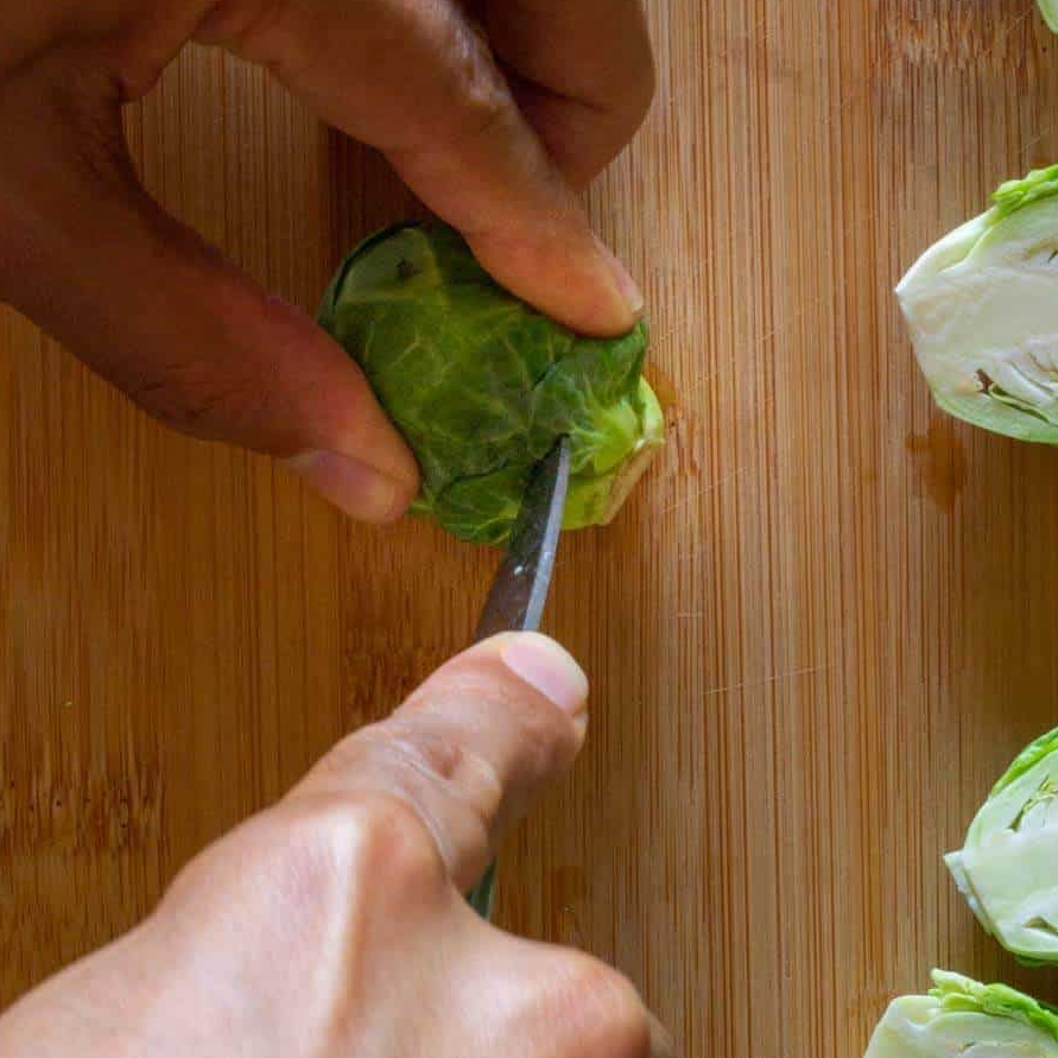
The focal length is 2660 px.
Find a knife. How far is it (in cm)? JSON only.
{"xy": [524, 583], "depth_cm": 36.4}
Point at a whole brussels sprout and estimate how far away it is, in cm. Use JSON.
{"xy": [489, 381], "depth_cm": 36.8}
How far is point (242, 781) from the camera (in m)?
0.392
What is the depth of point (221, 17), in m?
0.335
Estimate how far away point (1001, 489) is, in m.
0.394
